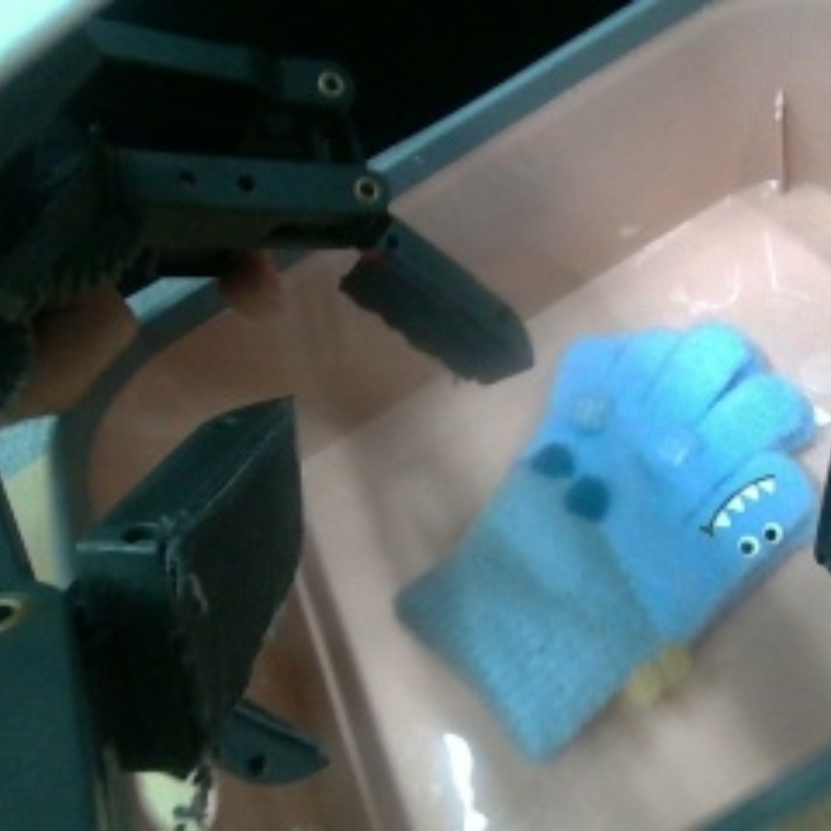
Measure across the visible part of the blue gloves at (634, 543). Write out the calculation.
Actual size ≈ 7.3 cm
Edges: (537, 438), (709, 624)
Size in the image = sqrt((709 - 537)^2 + (624 - 438)^2) = 253 px
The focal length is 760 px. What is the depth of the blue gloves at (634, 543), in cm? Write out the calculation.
Distance from the camera = focal length * actual size / size in the image = 760 * 7.3 / 253 = 21.9 cm
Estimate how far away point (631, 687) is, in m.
0.189
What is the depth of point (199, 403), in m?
0.248
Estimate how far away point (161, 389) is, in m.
0.237
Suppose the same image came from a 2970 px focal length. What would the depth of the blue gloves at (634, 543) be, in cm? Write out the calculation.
Distance from the camera = focal length * actual size / size in the image = 2970 * 7.3 / 253 = 85.7 cm
